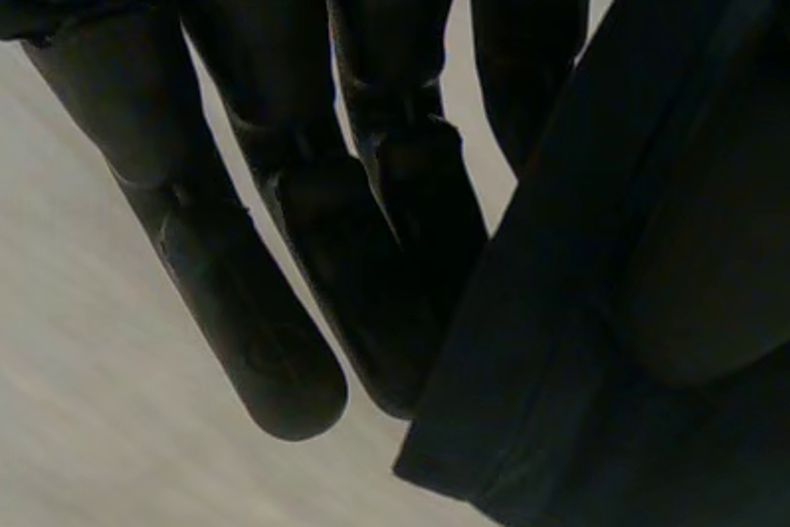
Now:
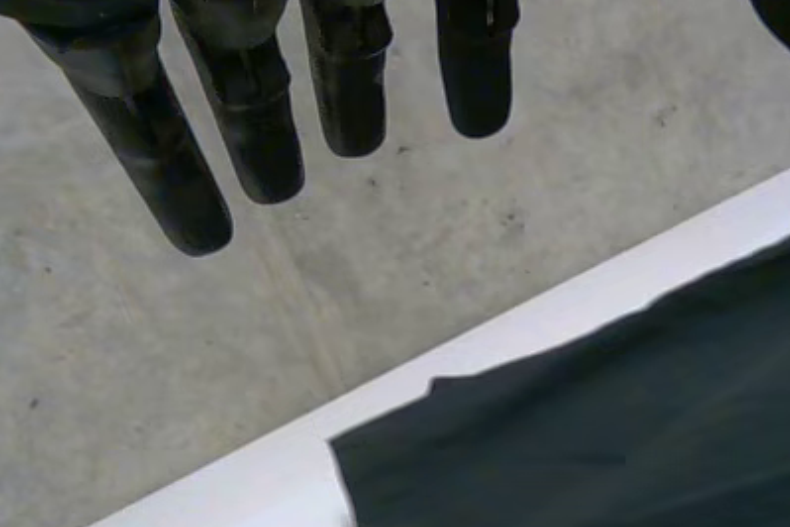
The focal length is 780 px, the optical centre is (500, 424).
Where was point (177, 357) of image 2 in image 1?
out of view
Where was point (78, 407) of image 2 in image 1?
out of view
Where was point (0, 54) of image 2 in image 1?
[51, 363]
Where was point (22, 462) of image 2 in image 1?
out of view
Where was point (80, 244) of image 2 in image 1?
[183, 518]
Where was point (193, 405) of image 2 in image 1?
out of view
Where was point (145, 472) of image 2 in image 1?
out of view
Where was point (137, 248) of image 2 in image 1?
[238, 499]
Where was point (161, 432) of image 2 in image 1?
out of view
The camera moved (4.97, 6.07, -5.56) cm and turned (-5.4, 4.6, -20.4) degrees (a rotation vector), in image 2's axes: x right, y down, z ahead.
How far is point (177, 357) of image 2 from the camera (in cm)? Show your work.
In image 1: out of view, so can't triangulate
Depth by eye: about 60.4 cm
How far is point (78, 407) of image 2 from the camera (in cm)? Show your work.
In image 1: out of view, so can't triangulate
Depth by eye: about 57.7 cm
